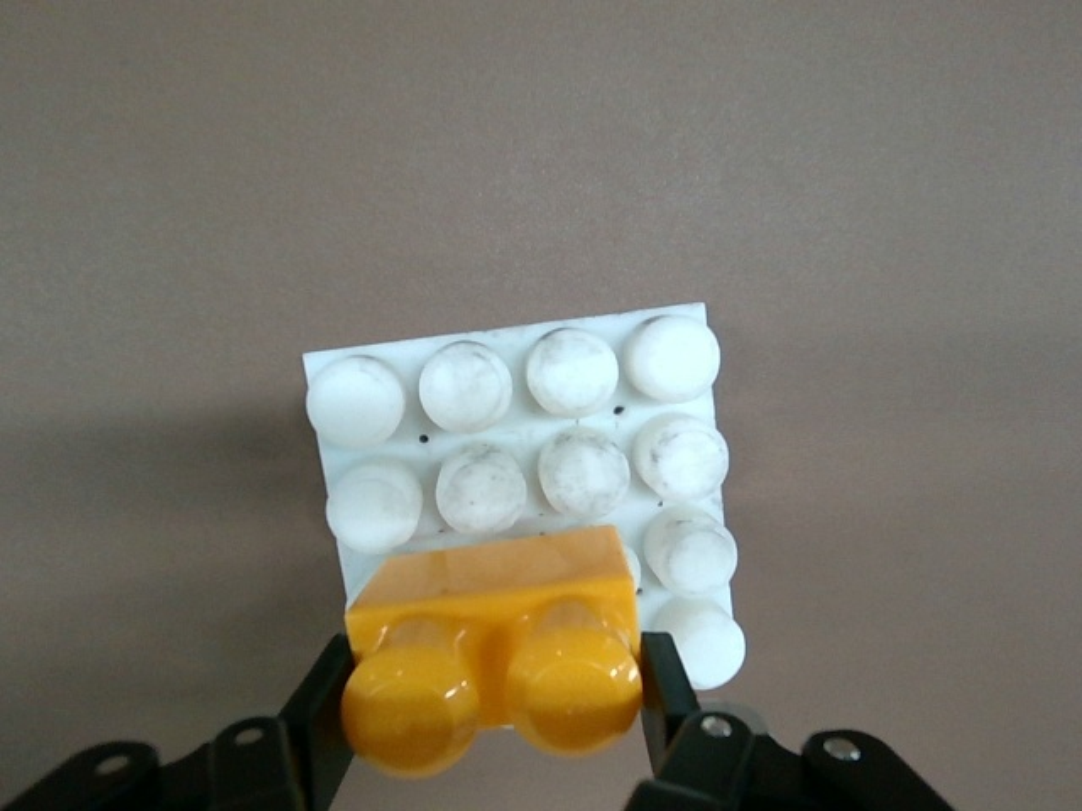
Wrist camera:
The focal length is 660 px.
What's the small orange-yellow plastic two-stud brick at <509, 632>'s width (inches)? Something like 2.3 inches.
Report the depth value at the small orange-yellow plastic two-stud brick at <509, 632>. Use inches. I'd say 5.4 inches.
